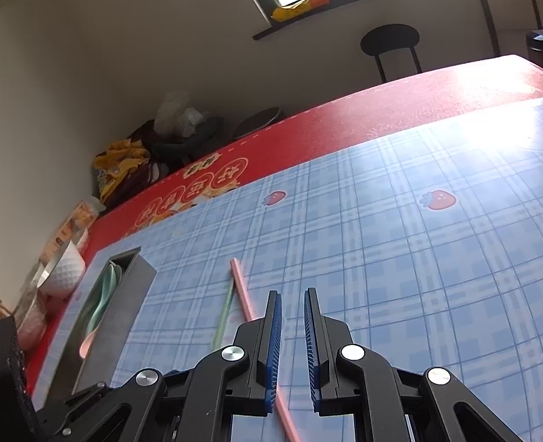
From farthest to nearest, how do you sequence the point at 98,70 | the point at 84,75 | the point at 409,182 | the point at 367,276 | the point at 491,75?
the point at 98,70
the point at 84,75
the point at 491,75
the point at 409,182
the point at 367,276

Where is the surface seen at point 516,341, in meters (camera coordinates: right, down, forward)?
(0.130, 0.063, 0.093)

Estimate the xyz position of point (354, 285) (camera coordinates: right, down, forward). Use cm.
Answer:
(5.7, 4.4, 18.2)

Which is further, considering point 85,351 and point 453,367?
point 85,351

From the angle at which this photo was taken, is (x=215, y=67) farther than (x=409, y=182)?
Yes

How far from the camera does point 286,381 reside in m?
0.152

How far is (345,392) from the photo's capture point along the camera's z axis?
0.207 ft

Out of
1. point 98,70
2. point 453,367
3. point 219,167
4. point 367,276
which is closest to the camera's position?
point 453,367

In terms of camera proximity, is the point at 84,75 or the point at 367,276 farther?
the point at 84,75

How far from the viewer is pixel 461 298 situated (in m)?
0.131

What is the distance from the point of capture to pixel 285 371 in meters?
0.158

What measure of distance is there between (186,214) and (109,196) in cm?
63.0

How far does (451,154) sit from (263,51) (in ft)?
3.455

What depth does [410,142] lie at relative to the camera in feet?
0.870

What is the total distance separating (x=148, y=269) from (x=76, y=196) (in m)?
0.879

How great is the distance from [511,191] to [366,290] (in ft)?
0.477

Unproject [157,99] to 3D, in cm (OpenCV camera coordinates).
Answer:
(-57.6, -60.8, 121.0)

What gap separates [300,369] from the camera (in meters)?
0.154

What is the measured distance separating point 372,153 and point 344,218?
3.95 inches

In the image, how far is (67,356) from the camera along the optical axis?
0.248m

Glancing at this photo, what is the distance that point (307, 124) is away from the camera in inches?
17.15

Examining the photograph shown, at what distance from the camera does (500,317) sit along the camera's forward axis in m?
0.108

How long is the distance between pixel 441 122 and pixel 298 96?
963 mm
